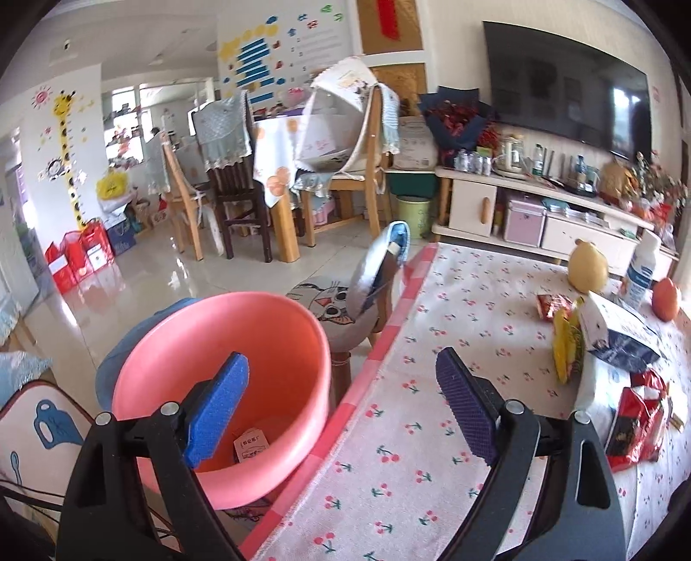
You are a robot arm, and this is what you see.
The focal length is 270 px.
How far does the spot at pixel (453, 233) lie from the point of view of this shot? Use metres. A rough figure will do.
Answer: I'd say 1.38 metres.
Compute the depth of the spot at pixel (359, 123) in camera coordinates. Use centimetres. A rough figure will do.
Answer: Around 115 centimetres.
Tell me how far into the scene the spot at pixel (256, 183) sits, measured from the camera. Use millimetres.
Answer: Maybe 1220 millimetres.
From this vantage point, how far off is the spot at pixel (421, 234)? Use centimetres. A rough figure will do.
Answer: It's roughly 154 centimetres from the lens.
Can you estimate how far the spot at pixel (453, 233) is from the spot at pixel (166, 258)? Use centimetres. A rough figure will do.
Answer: Around 207 centimetres, point to point.
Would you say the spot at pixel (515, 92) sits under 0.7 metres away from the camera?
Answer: no
